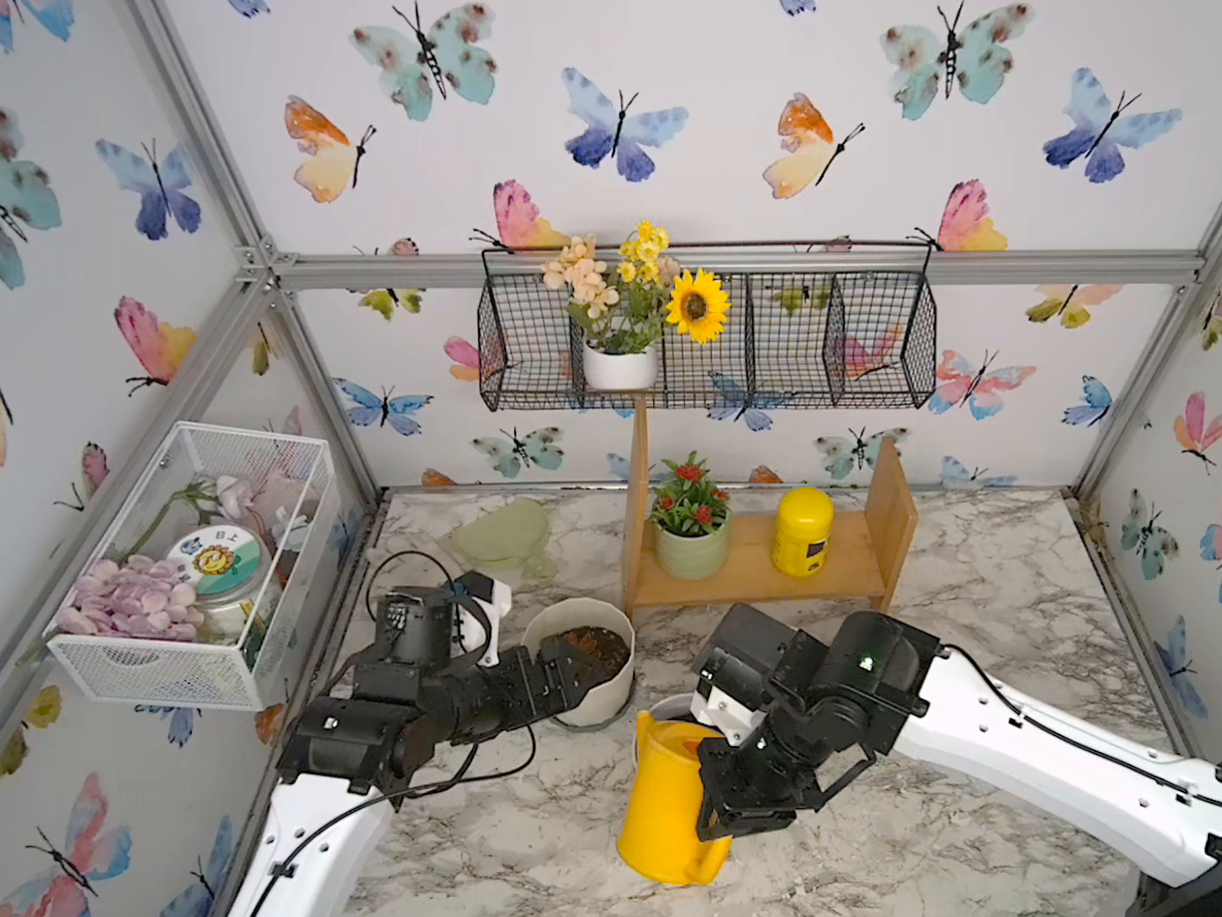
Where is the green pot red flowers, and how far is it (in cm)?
(690, 512), 93.8 cm
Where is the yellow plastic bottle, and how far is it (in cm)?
(805, 515), 95.9 cm
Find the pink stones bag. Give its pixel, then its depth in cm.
(137, 595), 60.6 cm
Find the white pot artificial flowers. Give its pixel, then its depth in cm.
(620, 315), 96.8 cm
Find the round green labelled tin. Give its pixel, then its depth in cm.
(218, 561), 66.7 cm
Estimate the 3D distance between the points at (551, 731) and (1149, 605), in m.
0.904
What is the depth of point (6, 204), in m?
0.637
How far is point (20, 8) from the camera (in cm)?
64.1
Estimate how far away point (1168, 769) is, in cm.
44.0
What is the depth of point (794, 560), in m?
0.997
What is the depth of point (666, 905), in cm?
83.6
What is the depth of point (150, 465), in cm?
70.3
